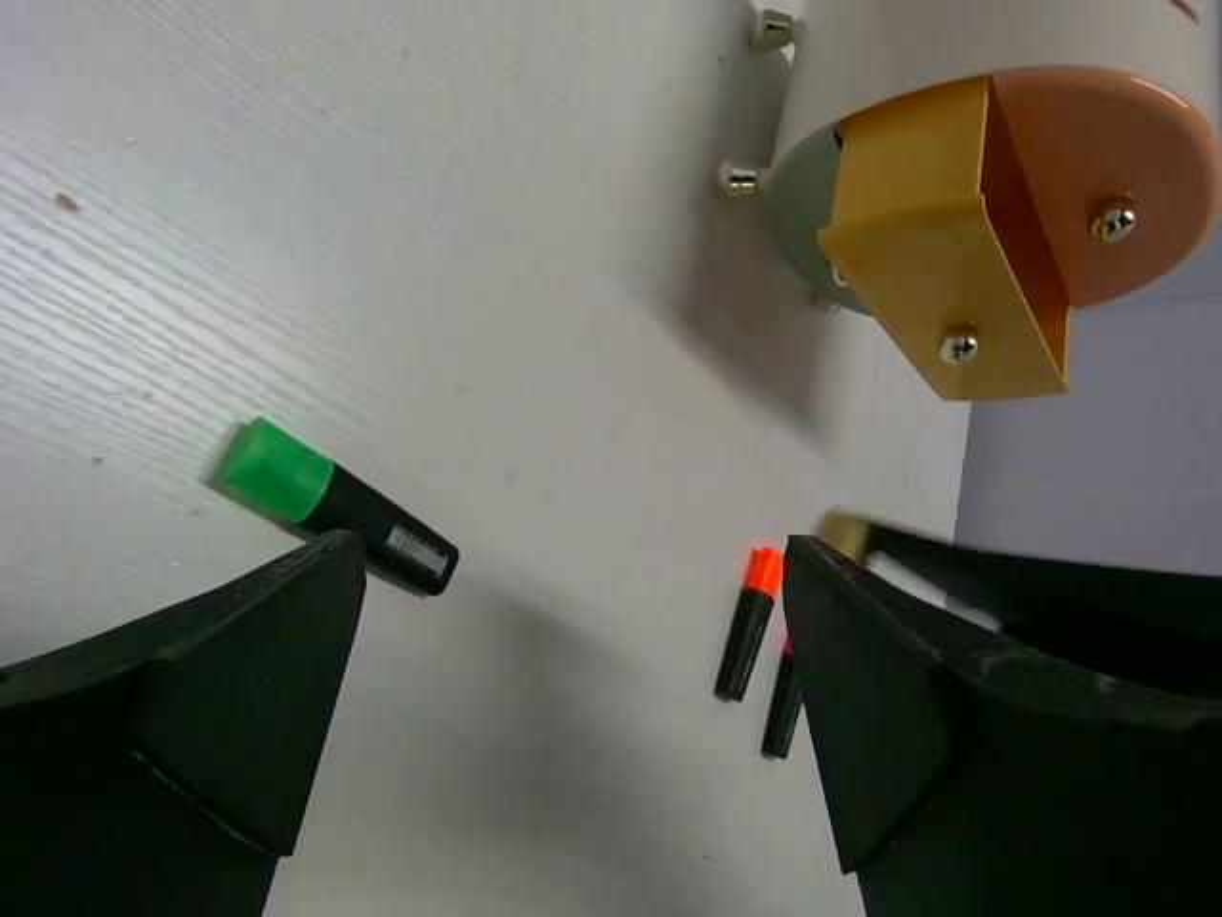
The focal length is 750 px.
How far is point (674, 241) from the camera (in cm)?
45.9
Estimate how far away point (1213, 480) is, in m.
0.76
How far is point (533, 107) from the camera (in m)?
0.37
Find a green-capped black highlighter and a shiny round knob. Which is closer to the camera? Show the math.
Green-capped black highlighter: pixel (270, 469), depth: about 26.1 cm
Shiny round knob: pixel (1114, 220), depth: about 39.8 cm
Comparison: 26.1 < 39.8
Closer: green-capped black highlighter
